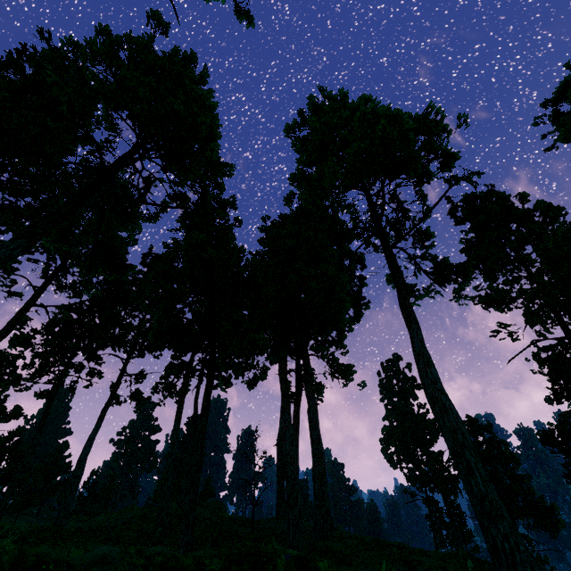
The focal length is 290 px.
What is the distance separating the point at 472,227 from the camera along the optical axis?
104 ft

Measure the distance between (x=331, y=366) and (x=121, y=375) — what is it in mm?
23817

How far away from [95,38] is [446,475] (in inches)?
2872

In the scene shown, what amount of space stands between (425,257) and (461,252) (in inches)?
309

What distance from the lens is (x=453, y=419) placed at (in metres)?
13.4

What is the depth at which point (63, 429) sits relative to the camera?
79875mm

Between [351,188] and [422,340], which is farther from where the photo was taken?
[351,188]

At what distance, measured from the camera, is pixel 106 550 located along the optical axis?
180 inches

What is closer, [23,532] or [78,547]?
[78,547]

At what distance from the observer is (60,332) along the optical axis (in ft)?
90.0

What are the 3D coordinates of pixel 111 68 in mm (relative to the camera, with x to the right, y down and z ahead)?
(-8181, -10189, 13391)

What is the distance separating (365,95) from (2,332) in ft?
181

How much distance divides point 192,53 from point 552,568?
74777 mm

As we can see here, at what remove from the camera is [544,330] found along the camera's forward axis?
21.3 meters

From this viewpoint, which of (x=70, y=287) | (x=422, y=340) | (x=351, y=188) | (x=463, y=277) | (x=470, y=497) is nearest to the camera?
(x=470, y=497)

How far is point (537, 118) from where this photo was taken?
25922mm

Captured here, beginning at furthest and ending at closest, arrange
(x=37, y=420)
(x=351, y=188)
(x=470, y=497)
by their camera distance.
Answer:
(x=37, y=420), (x=351, y=188), (x=470, y=497)

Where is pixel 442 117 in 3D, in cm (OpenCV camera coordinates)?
(1045, -1116, 1895)

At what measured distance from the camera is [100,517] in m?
23.8

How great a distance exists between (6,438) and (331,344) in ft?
135

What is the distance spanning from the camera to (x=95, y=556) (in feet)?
14.5

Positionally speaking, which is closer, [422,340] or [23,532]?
[422,340]

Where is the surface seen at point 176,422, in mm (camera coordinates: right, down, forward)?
(-9397, 11775, 24547)
